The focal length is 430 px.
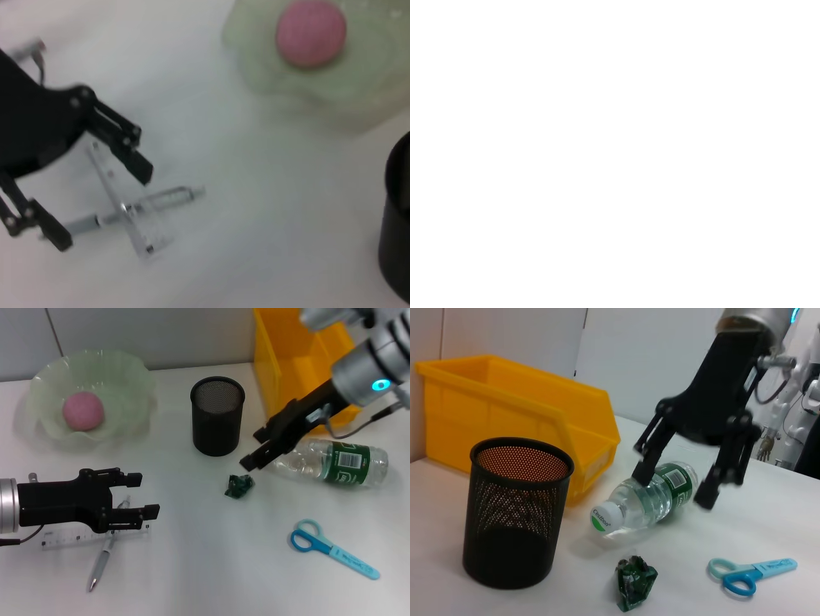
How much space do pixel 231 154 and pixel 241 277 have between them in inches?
4.50

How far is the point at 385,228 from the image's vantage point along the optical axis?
0.833ft

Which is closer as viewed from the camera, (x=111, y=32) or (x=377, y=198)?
(x=377, y=198)

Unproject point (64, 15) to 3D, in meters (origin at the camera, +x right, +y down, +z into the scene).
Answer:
(-0.190, -0.188, 0.603)

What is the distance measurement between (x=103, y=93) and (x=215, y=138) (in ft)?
0.507

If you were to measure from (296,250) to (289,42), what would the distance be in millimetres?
190

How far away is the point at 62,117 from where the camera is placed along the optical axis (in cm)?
27.3

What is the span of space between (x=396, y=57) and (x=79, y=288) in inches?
13.49

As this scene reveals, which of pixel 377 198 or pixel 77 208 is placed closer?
pixel 377 198

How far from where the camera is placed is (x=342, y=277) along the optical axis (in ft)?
0.983

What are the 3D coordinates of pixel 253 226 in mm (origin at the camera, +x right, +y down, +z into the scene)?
(38, 57, 340)

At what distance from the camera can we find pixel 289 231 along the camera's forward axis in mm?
330

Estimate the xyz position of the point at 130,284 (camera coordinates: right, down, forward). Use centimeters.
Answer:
(-5.7, 10.1, 33.7)

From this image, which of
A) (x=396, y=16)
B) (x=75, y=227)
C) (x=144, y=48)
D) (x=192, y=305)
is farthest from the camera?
(x=144, y=48)

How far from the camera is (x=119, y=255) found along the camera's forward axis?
1.165ft

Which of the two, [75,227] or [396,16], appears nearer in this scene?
[75,227]

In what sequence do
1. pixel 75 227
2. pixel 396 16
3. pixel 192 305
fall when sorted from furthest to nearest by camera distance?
1. pixel 396 16
2. pixel 75 227
3. pixel 192 305

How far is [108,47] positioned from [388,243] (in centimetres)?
40.2

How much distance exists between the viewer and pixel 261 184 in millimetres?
361

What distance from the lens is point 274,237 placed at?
33.0 cm

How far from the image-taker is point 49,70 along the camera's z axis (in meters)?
0.536

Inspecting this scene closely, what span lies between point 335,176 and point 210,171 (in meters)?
0.107

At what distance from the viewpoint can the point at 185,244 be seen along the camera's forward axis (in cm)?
34.6
